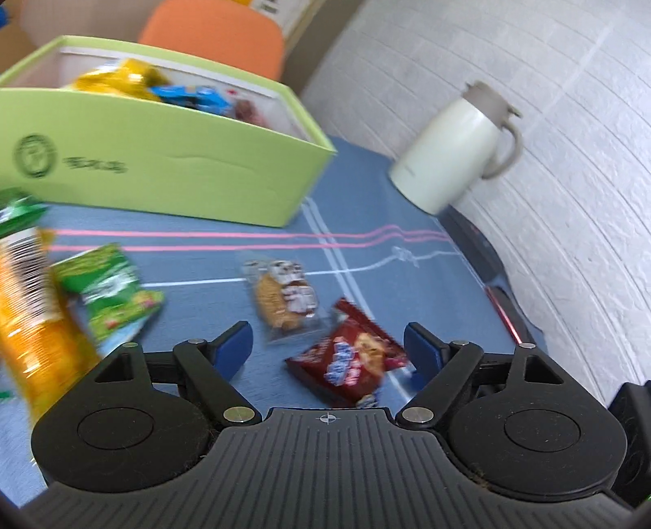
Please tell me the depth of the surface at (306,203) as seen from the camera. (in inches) Approximately 13.3 in.
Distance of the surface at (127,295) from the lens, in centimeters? Approximately 13.5 cm.
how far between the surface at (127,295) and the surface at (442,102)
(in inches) Approximately 28.3 in.
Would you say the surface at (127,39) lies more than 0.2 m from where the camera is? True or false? True.
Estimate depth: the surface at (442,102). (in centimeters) Approximately 62.0 cm.
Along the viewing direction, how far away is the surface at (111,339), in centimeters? Approximately 11.8 cm.
